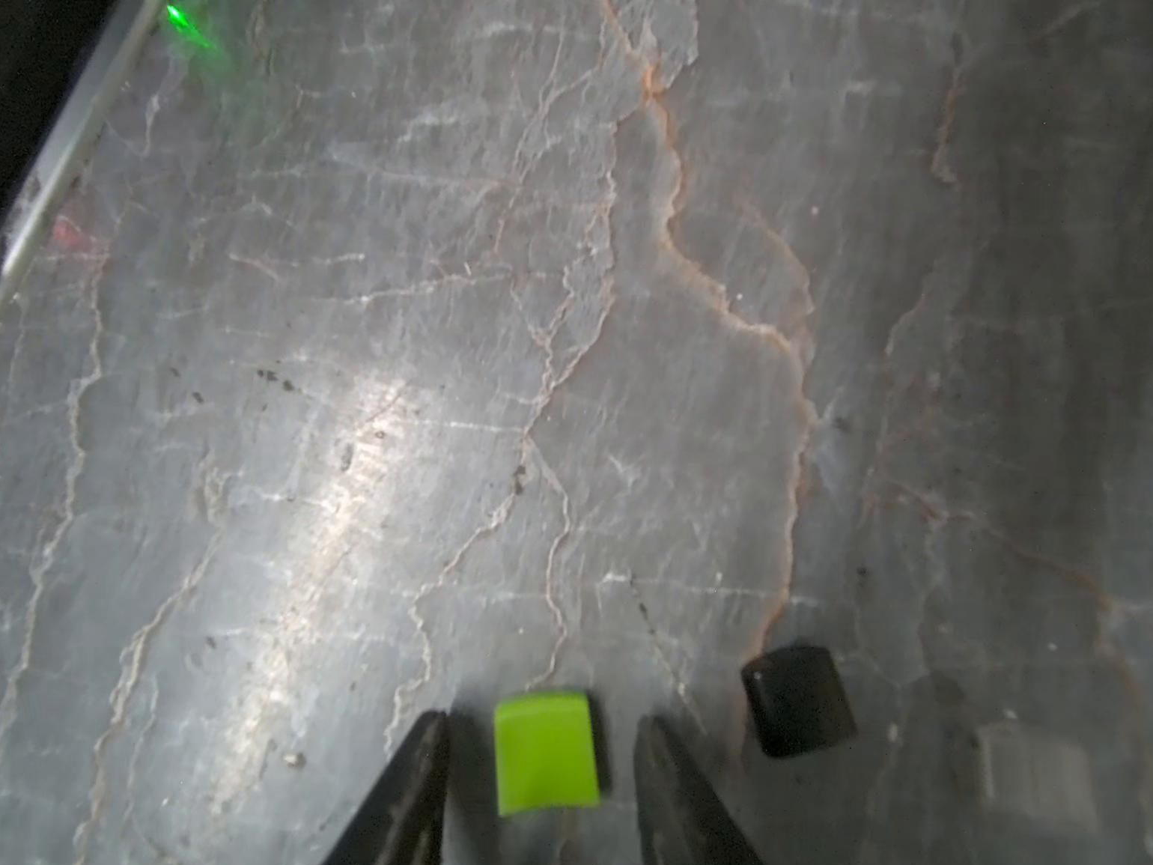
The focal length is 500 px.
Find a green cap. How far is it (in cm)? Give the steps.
Position in the image: (544, 751)
Edge pixels: (496, 757), (593, 747)
Apparent size = √((593 − 496)² + (757 − 747)²) = 98 px
Actual size ≈ 1.8 cm
Distance from the camera = focal length × actual size ÷ apparent size = 500 × 1.8 ÷ 98 = 9.2 cm
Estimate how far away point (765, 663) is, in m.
0.095
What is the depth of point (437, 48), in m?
0.119
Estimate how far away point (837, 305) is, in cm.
10.7
